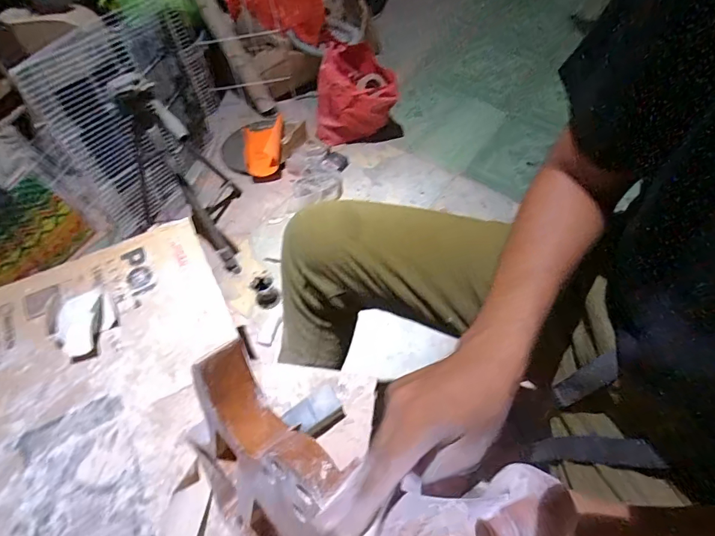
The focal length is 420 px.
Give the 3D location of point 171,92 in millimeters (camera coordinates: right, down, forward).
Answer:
(-560, -530, 1256)

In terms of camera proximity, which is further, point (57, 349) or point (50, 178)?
point (50, 178)

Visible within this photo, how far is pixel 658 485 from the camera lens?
37.4 cm

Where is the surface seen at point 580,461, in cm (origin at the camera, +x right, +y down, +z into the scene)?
(22.8, 19.8, 42.7)

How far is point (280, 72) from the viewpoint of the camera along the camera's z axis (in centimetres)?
147.3

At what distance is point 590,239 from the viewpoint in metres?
0.371

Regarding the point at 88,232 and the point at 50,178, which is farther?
the point at 88,232

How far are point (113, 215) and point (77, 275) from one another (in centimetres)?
57.2

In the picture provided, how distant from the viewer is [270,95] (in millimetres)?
1552

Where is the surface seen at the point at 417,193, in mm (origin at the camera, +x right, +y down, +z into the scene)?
(194, -242, 1357)

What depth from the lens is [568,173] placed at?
0.398m

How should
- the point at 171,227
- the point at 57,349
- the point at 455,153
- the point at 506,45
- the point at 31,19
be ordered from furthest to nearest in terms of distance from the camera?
the point at 506,45 → the point at 455,153 → the point at 31,19 → the point at 171,227 → the point at 57,349

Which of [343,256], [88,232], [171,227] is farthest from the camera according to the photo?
[88,232]

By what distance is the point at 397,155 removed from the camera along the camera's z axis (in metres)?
1.435

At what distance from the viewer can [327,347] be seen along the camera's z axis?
2.040 feet

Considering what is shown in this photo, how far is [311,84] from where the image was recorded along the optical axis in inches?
62.33

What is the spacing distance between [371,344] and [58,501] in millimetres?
719

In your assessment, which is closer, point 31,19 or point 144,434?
point 144,434

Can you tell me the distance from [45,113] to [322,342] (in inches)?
34.71

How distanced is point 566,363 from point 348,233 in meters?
0.288

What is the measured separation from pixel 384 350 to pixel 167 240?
59.0cm

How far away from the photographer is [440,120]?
1.502m

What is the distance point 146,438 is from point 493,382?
503 mm
